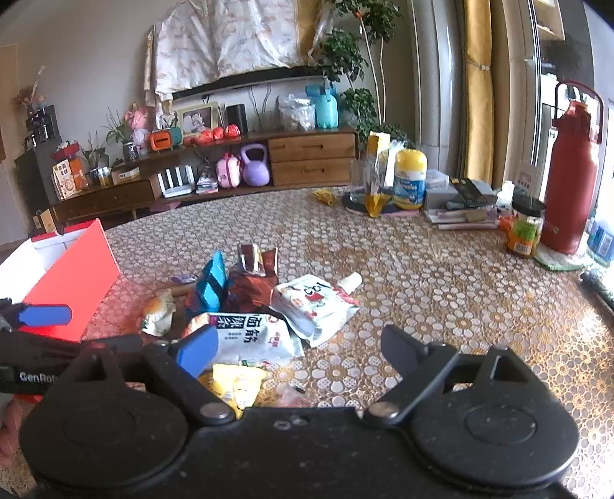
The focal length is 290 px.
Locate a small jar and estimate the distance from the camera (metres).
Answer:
[524, 227], 0.330 metres

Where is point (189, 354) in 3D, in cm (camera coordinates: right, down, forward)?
(-4.2, 3.5, 9.8)

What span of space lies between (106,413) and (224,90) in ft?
6.660

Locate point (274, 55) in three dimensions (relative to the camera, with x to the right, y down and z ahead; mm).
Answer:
(-162, -1235, 1386)

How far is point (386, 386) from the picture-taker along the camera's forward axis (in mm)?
224

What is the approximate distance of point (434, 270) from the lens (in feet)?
1.165

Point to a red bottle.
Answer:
(571, 172)

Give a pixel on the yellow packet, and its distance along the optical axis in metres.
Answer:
(237, 380), 0.205 metres

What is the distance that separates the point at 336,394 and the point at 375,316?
10.4 centimetres

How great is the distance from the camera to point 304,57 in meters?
1.412

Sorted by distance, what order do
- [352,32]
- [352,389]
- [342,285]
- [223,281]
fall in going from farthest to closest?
[352,32] → [342,285] → [223,281] → [352,389]

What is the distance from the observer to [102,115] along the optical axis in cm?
166.3

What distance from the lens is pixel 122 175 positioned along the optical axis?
166.9 cm

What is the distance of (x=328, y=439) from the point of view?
0.162 feet

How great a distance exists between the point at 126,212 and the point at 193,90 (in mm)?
1094

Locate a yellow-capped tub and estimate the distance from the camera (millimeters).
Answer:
[411,178], 466 millimeters

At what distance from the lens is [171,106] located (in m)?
1.581

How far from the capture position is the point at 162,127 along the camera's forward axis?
1.636m

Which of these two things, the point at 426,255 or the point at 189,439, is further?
the point at 426,255

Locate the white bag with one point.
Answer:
(253, 334)

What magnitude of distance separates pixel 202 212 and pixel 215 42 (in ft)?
4.876

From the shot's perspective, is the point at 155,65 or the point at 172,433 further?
the point at 155,65
